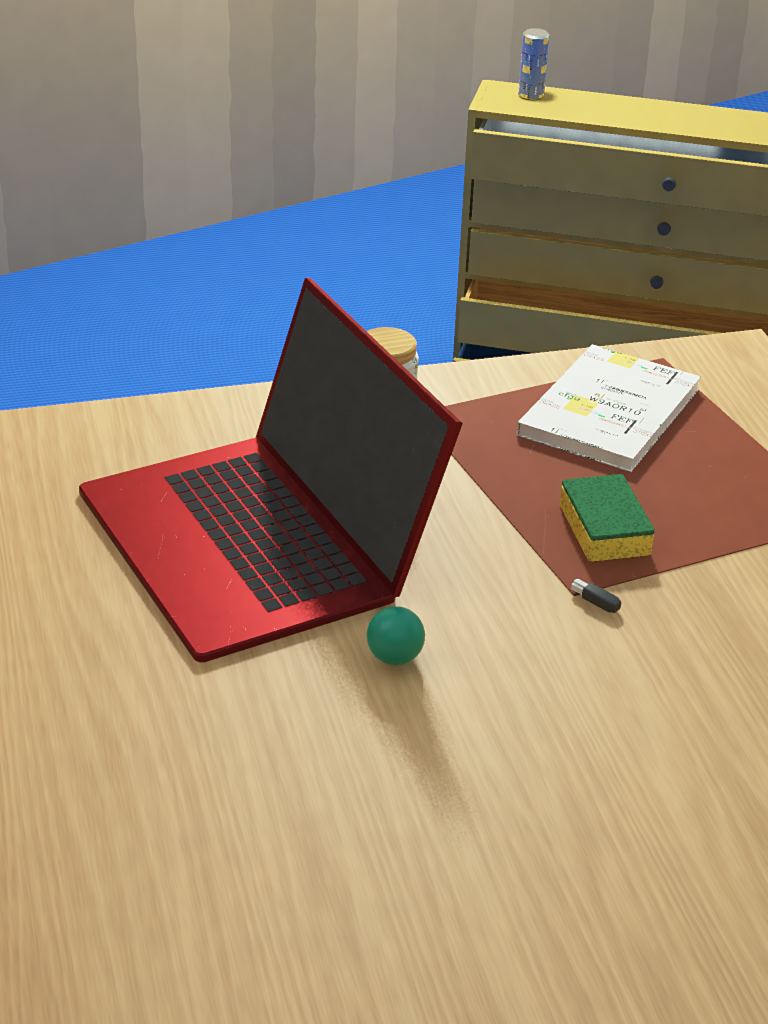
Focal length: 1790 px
What depth does the camera see the laptop at <289, 496> at?

1.94 m

How much is the distance from the plug at <597, 596> to the sponge at <606, 517>?

0.11 m

The ball at <395, 635> to the laptop at <289, 496>, how far?

0.30 m

The sponge at <606, 517> closer than 4 m to the lens? Write 1 for yes and 0 for no.

1

Please tell me the depth of the ball at <395, 635> as seen from the camera.

1.70 m

Estimate the distance between the camera and the plug at <597, 596>.

1.81 m

For this image, is the spot at <617, 330> less than 5.3 m away from the camera? Write 1 for yes and 0 for no.

1

